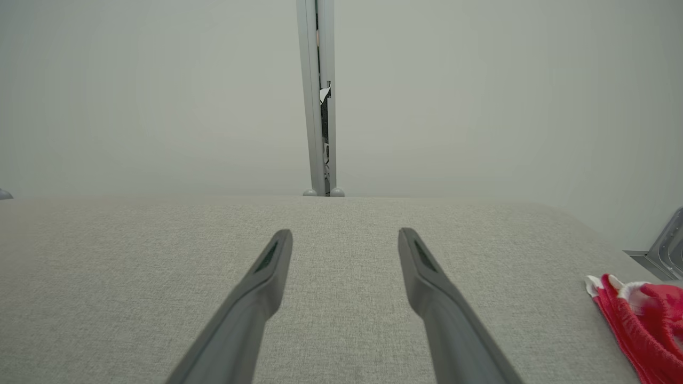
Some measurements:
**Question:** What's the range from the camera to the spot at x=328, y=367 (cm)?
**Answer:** About 17.6 cm.

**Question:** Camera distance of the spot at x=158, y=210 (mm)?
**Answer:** 366 mm, roughly.

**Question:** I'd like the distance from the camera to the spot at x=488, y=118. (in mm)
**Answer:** I'd say 593 mm.

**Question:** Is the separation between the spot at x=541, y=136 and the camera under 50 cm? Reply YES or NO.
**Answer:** NO.

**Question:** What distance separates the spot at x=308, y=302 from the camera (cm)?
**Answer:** The camera is 22.1 cm from the spot at x=308, y=302.

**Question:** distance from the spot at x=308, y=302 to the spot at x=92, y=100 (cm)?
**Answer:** Best guess: 77.3 cm.

